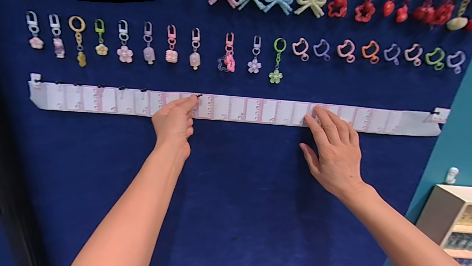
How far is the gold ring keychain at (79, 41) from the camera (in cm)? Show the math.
Endpoints: (73, 15), (85, 66)
Real span ≈ 9.1 cm
Span in pixels = √((85 - 73)² + (66 - 15)²) = 52 px
Focal length ≈ 200 px
Depth = focal length × real span / span in pixels = 200 × 9.1 / 52 = 35.0 cm
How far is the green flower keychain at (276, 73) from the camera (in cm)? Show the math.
Endpoints: (280, 37), (275, 84)
Real span ≈ 8.7 cm
Span in pixels = √((280 - 275)² + (84 - 37)²) = 47 px
Depth = focal length × real span / span in pixels = 200 × 8.7 / 47 = 37.0 cm
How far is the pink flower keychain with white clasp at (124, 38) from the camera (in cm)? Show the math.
Endpoints: (119, 20), (127, 63)
Real span ≈ 7.8 cm
Span in pixels = √((127 - 119)² + (63 - 20)²) = 44 px
Depth = focal length × real span / span in pixels = 200 × 7.8 / 44 = 35.5 cm
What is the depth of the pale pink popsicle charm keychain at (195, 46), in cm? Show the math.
Endpoints: (195, 27), (195, 70)
Real span ≈ 7.6 cm
Span in pixels = 70 - 27 = 43 px
Depth = focal length × real span / span in pixels = 200 × 7.6 / 43 = 35.3 cm
